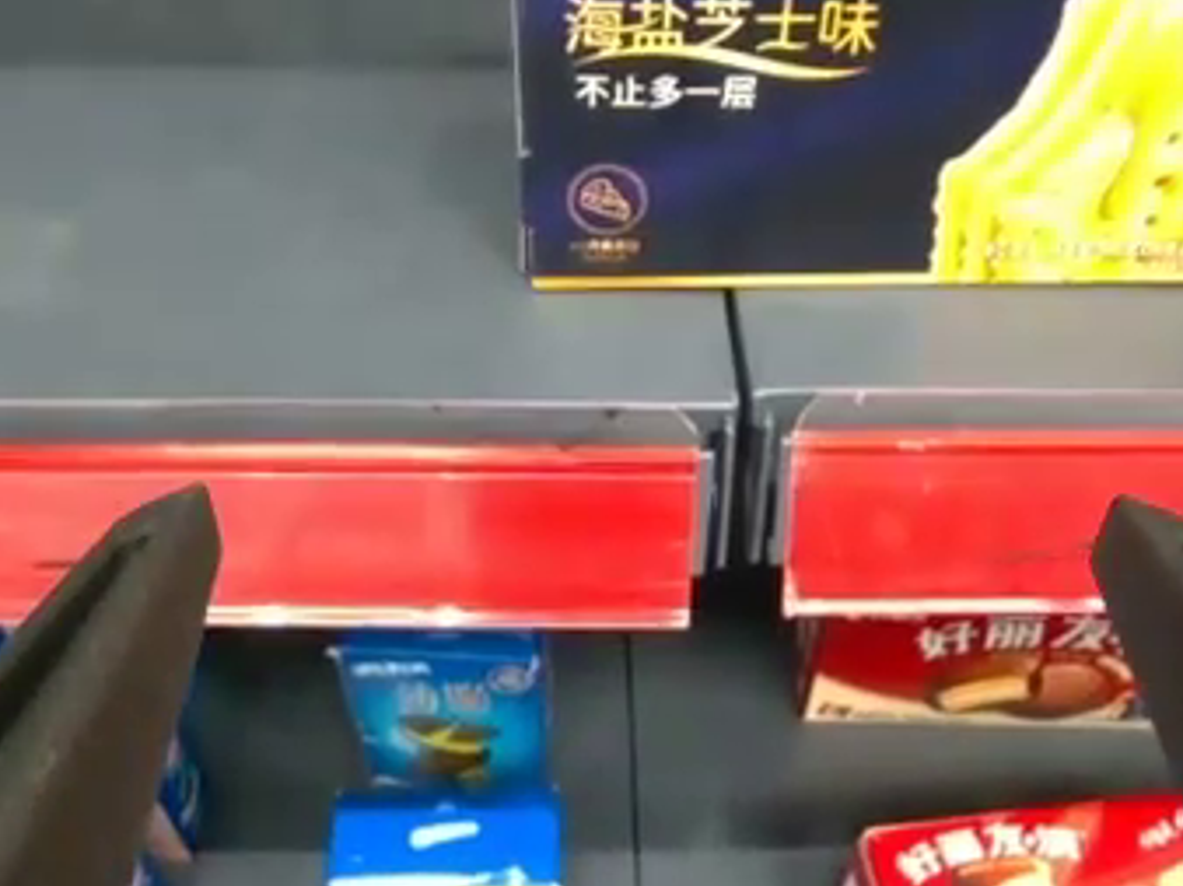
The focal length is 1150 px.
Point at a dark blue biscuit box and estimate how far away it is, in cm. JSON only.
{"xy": [442, 684], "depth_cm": 54.0}
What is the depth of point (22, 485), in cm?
23.3
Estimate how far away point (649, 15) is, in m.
0.207
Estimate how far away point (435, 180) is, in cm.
28.1
